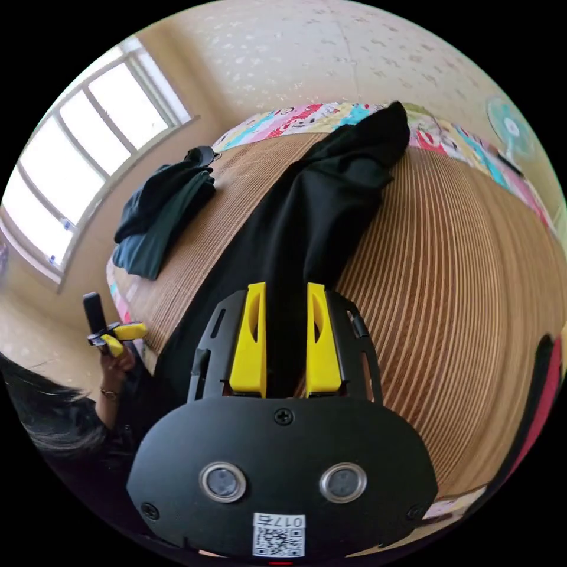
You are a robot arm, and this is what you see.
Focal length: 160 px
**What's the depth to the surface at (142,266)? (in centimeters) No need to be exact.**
Its depth is about 32 cm.

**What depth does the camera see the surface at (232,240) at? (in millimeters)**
I'd estimate 286 mm.

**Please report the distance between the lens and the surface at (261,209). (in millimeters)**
I'd estimate 291 mm.

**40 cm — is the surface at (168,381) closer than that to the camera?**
Yes

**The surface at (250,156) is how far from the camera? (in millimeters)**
Estimated at 468 mm.

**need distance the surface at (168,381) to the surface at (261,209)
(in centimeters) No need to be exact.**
Looks like 35 cm.

